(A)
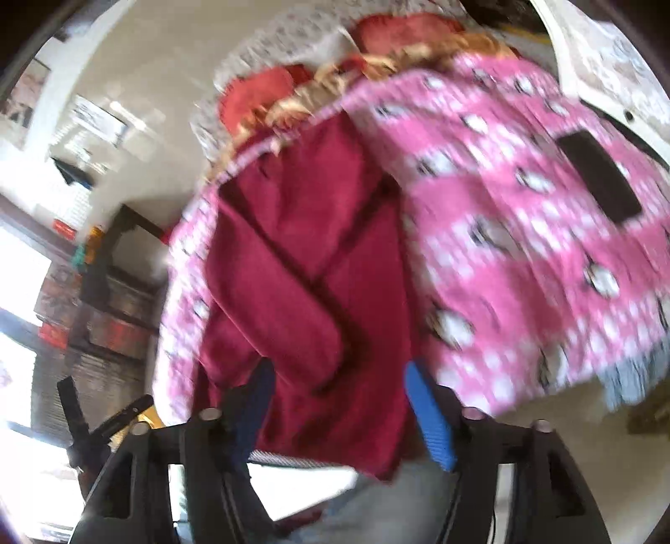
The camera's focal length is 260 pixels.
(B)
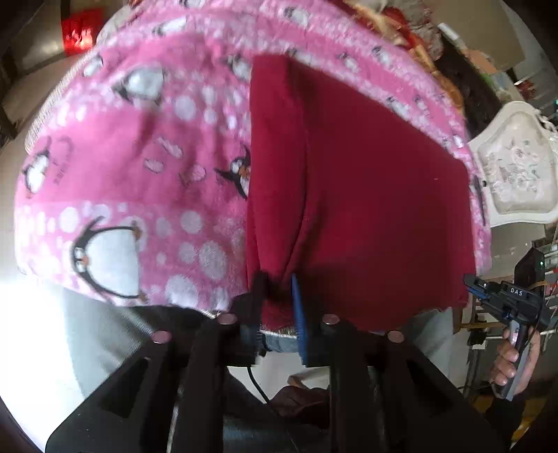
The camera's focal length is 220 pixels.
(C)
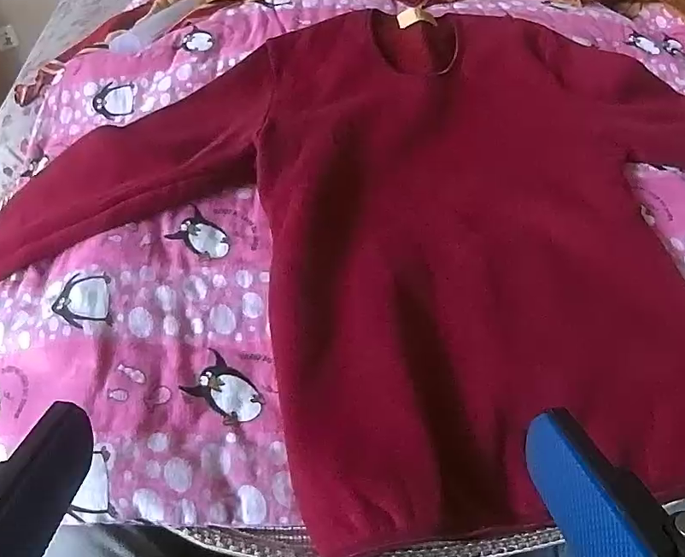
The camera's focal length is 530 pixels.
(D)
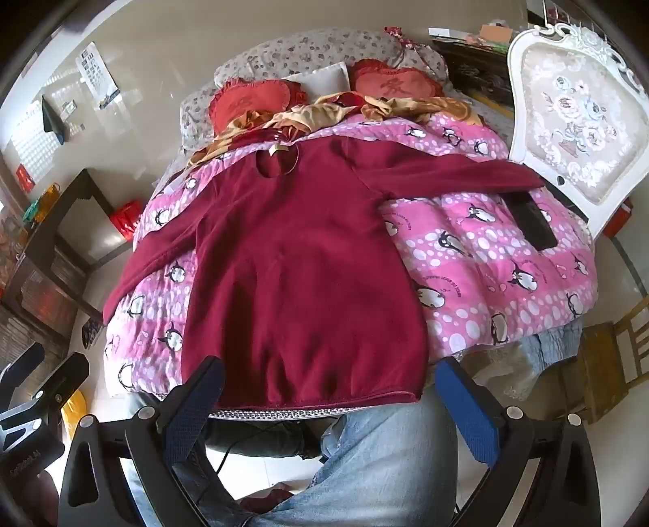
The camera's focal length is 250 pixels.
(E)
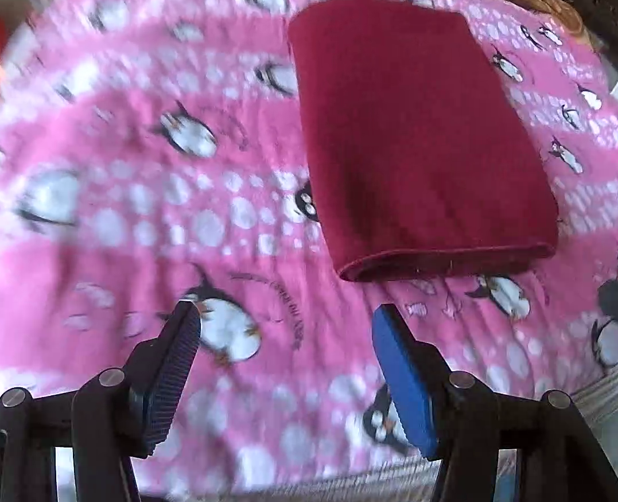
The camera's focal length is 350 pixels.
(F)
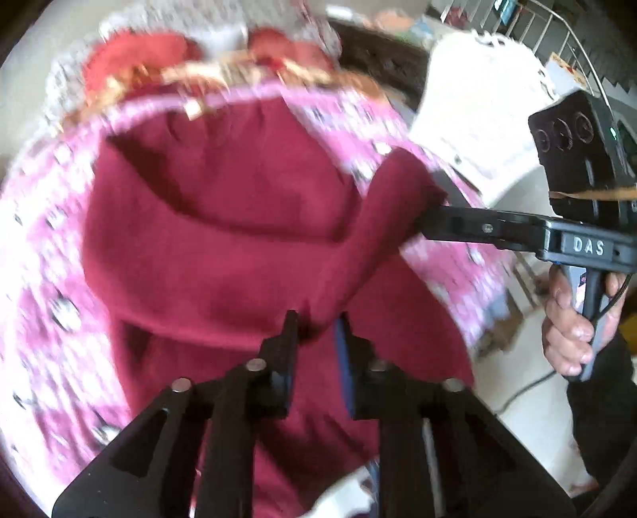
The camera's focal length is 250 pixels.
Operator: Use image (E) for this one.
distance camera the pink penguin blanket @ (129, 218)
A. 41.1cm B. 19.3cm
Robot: B. 19.3cm
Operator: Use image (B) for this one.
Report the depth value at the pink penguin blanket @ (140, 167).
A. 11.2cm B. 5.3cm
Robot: A. 11.2cm
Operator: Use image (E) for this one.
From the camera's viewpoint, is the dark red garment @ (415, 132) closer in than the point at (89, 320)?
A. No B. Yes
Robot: A. No
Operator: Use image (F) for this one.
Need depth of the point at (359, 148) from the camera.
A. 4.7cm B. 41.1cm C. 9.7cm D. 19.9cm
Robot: B. 41.1cm
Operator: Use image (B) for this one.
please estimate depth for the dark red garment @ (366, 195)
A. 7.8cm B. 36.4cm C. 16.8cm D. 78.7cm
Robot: C. 16.8cm
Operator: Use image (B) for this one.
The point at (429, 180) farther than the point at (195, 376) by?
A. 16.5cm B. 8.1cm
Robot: A. 16.5cm
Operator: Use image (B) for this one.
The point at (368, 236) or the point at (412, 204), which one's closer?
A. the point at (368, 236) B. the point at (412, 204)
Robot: A. the point at (368, 236)
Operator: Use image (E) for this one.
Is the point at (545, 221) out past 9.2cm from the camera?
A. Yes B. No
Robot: A. Yes
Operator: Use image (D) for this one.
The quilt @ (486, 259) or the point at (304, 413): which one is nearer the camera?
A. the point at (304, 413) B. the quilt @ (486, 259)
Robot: A. the point at (304, 413)
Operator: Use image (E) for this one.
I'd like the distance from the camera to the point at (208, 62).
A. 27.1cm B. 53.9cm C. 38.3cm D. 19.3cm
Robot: A. 27.1cm
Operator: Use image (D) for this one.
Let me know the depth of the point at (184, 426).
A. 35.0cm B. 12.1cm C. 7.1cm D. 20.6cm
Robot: C. 7.1cm
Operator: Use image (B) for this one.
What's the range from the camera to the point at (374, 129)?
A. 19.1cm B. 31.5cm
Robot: A. 19.1cm
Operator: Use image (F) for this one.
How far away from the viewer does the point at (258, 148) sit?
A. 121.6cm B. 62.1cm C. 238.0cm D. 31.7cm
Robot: D. 31.7cm
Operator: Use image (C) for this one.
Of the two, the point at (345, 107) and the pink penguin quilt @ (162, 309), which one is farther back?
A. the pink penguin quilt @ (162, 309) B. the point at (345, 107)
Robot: B. the point at (345, 107)
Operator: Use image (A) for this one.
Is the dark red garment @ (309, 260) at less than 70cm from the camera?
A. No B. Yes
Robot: B. Yes
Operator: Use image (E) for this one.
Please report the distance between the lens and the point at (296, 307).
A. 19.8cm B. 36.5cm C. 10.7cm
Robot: A. 19.8cm
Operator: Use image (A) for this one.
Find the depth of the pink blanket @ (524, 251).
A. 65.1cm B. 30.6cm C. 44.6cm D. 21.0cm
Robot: D. 21.0cm
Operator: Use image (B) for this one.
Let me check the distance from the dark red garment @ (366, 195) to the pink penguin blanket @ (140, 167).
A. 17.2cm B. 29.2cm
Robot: A. 17.2cm
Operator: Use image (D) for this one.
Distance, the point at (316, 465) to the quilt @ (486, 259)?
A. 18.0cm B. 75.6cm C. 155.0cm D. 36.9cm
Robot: B. 75.6cm
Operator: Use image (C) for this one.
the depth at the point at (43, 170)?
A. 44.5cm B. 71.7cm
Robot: A. 44.5cm
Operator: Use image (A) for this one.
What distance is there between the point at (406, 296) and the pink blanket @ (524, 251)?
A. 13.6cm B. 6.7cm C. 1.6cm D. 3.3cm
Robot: A. 13.6cm
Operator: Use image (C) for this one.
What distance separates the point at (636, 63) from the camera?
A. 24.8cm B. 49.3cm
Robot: B. 49.3cm
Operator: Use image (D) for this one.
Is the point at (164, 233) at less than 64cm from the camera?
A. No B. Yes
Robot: B. Yes
